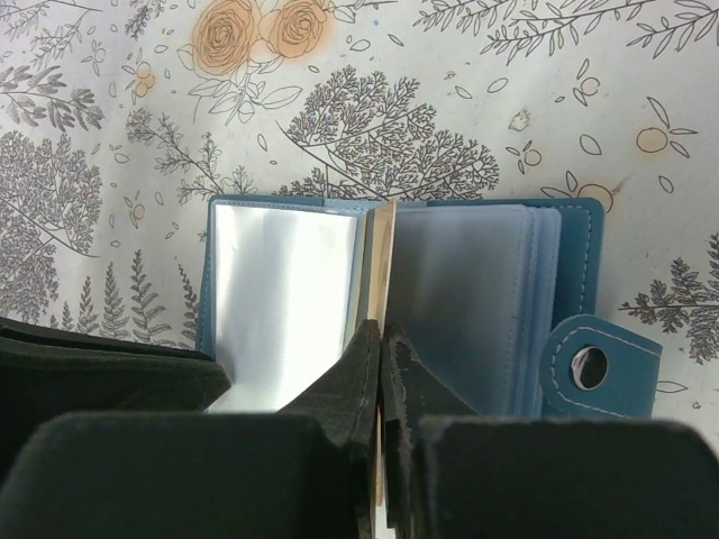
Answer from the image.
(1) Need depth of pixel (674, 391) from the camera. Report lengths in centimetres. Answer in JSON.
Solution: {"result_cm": 13.6}
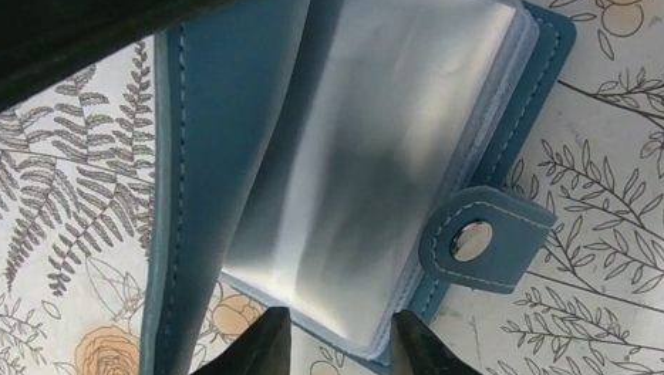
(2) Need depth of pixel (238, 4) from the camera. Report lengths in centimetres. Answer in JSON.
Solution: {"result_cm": 10.3}
